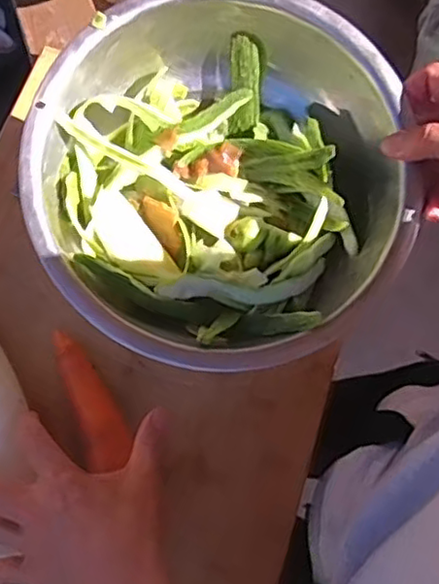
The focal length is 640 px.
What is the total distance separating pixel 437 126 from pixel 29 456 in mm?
335

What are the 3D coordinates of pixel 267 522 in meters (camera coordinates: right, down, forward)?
(0.035, 0.179, 0.508)

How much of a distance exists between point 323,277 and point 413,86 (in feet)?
0.45

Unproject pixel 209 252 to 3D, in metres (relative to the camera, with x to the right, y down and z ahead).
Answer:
(-0.008, -0.027, 0.440)

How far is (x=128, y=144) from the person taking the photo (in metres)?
0.46

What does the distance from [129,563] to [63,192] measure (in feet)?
0.79

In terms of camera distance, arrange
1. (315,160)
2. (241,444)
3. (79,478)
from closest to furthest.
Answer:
(79,478) < (315,160) < (241,444)

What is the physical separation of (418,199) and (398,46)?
1733 millimetres

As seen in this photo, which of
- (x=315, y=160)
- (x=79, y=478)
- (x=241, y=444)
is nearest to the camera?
(x=79, y=478)

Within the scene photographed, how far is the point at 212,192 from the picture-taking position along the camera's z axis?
0.47m

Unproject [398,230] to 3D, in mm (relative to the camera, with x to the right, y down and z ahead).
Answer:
(113, -40, 429)

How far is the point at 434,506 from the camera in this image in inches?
13.57

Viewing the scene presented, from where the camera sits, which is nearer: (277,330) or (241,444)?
(277,330)

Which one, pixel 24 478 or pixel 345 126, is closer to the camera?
pixel 24 478

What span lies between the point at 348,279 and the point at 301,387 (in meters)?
0.13

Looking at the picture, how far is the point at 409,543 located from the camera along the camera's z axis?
34.5cm

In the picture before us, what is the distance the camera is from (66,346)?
1.669ft

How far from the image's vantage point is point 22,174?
39.7 cm

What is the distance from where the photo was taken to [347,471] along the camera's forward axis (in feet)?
1.71

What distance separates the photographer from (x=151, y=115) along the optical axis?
17.58 inches

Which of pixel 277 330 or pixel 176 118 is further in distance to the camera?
pixel 176 118

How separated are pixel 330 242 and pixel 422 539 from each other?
7.81 inches

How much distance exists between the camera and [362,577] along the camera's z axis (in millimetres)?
380
